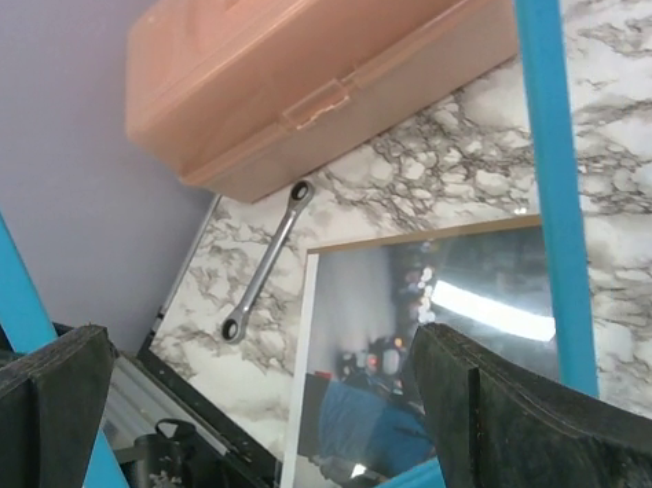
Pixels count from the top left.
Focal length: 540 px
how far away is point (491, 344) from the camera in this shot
That's 19.8 inches.

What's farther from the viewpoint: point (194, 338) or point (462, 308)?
Point (194, 338) is further away.

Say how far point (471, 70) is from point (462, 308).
It's about 10.0 inches.

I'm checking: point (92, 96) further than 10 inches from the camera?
Yep

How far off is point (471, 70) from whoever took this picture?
Looks like 23.2 inches.

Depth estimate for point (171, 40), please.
Looks like 23.6 inches.

